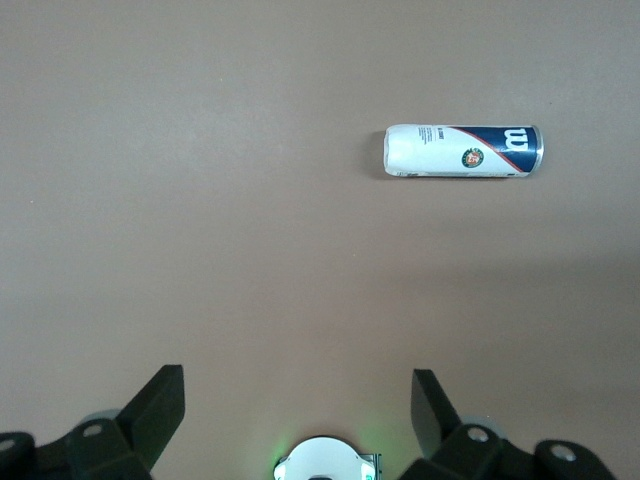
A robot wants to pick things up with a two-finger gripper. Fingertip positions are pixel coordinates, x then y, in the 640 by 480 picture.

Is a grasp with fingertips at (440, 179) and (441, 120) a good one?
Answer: Yes

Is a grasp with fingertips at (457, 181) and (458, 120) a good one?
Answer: Yes

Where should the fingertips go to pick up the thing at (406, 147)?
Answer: [[455, 181], [459, 120]]

